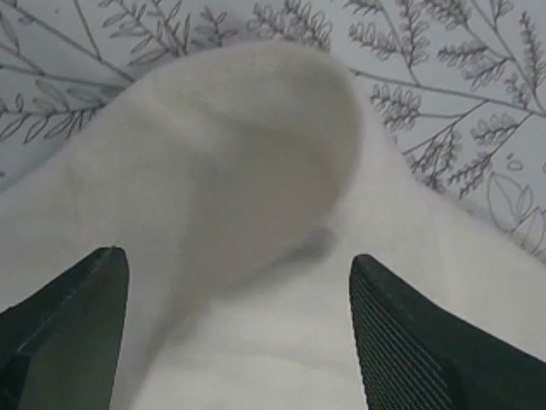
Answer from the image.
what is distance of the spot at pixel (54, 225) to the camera The depth of the spot at pixel (54, 225) is 16.7 centimeters.
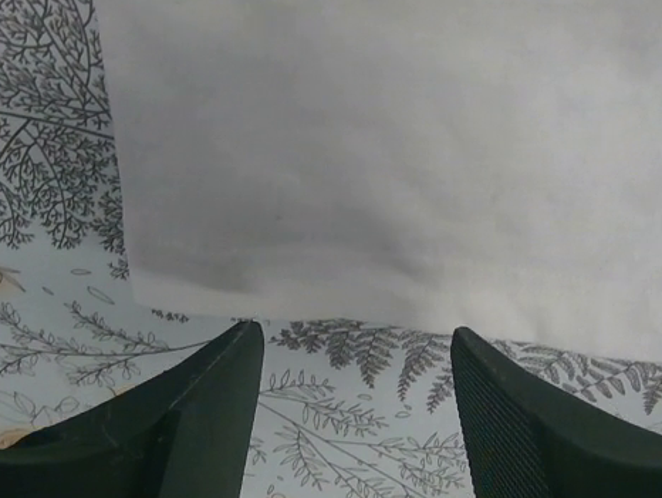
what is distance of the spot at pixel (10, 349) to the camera The depth of the spot at pixel (10, 349) is 19.1 centimeters.
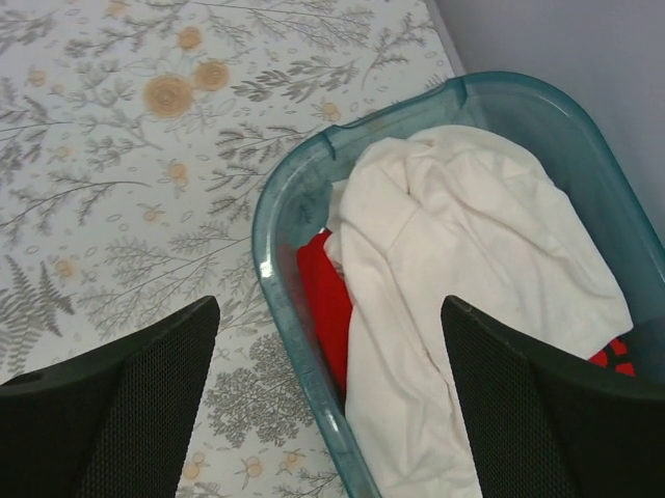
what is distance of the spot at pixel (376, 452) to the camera The depth of the spot at pixel (376, 452) is 25.8 centimeters.
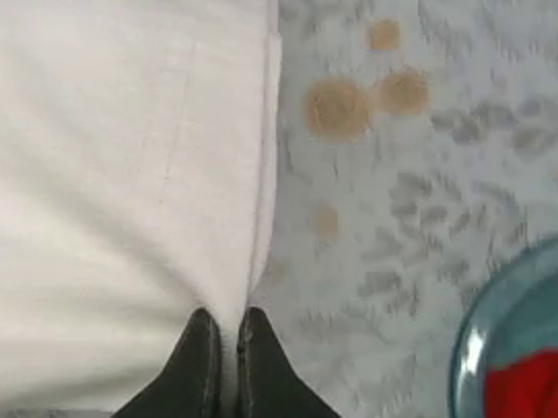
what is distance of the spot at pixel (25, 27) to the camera The depth of the spot at pixel (25, 27) is 23.4 centimeters.
